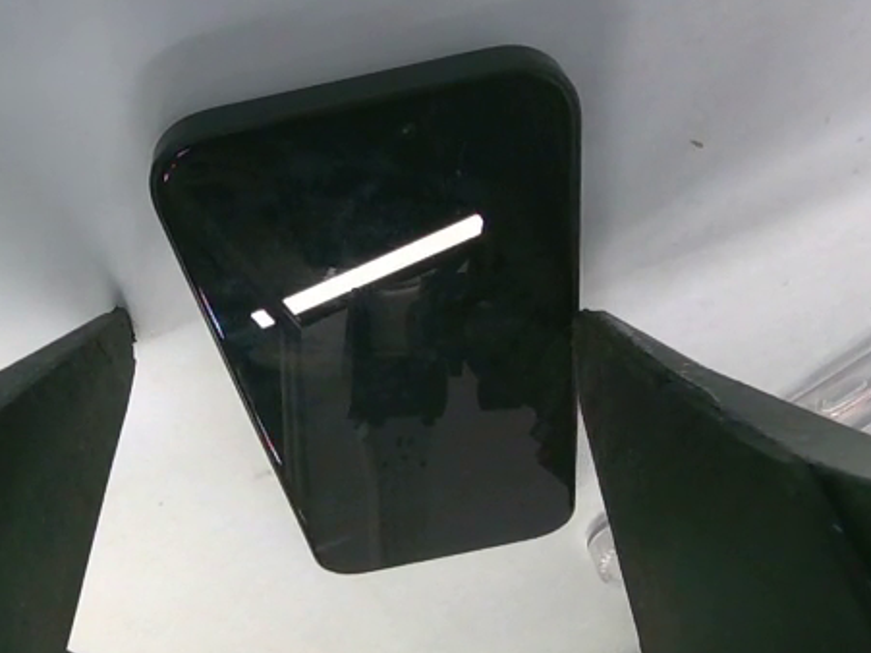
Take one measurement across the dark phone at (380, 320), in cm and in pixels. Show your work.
Actual size: about 7.2 cm
Opposite edges: (224, 355), (577, 278)
Size in the image = sqrt((577 - 224)^2 + (355 - 278)^2) = 361 px
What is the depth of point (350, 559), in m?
0.206
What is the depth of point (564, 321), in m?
0.157
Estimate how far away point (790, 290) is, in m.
0.173
